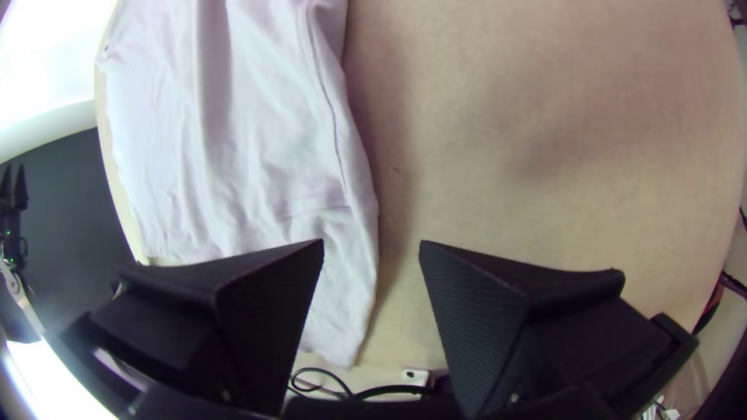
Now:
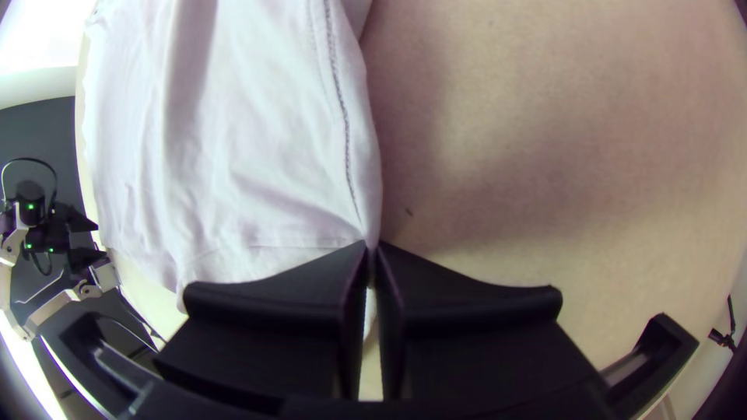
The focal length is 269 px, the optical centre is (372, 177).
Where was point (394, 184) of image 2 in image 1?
[383, 150]
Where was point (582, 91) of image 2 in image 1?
[516, 57]
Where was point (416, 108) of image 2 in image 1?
[390, 93]
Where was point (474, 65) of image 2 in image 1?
[426, 55]
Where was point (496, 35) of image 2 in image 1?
[439, 29]
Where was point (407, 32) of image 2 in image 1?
[375, 39]
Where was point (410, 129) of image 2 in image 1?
[388, 109]
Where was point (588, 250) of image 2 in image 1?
[549, 186]
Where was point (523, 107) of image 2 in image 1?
[468, 79]
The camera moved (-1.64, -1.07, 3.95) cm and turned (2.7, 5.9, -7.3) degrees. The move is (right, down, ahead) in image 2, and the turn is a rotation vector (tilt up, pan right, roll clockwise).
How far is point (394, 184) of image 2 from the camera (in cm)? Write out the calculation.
Same point in image 1: (383, 150)
Lens distortion: small
With the camera's turn undone = (383, 150) rotated by (-2.7, -5.9, 7.3) degrees = (358, 163)
Parallax in x = 358 - 394 = -36 px
Pixels from centre = 358 - 372 = -14 px
Depth = (focal length * move right - pixels from centre * move ahead) / parallax = (269 * (-1.64) - (-14) * 3.95) / (-36) = (-441.16 - (-55.3)) / (-36) = -385.86 / (-36) = 10.7 cm
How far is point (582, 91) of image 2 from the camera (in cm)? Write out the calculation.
Same point in image 1: (516, 57)
Lens distortion: too large to triangulate
Depth by eye ~ 7.5 cm
